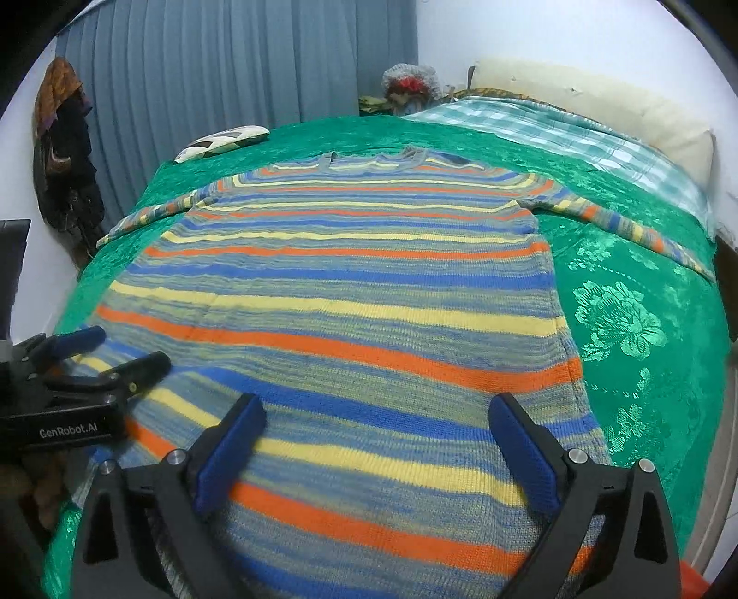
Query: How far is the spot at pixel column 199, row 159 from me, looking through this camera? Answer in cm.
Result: 72.3 cm
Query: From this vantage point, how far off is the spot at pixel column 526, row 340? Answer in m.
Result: 0.108 m
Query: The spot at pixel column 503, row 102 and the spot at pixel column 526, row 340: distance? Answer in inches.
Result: 64.9 in
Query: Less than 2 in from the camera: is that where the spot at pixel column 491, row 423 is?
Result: no
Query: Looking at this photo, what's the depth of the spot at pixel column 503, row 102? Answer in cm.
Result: 107.7 cm
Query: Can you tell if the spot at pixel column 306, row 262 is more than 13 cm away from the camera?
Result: yes
